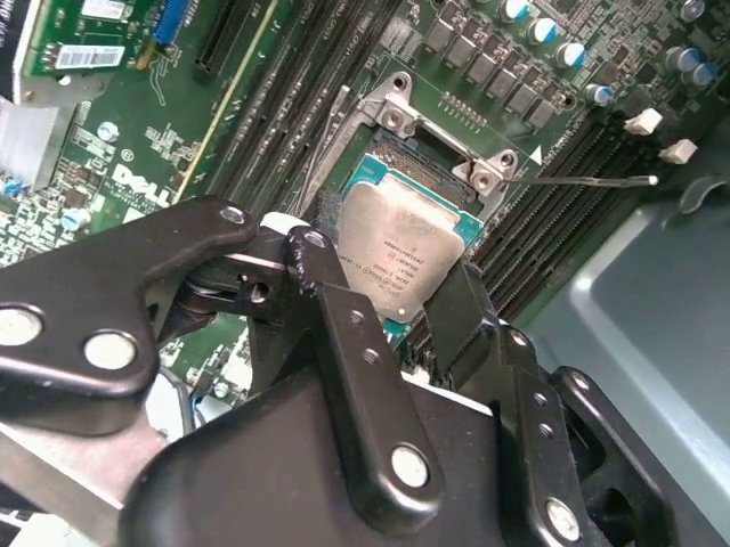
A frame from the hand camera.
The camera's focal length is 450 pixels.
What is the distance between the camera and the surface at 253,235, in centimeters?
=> 11 cm.
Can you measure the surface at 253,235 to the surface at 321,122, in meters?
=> 0.10 m.
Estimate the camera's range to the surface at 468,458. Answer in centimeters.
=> 8 cm.
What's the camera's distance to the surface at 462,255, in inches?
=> 6 in.
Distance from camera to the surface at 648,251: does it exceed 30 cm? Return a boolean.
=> False
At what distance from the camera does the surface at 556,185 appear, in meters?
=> 0.20 m.
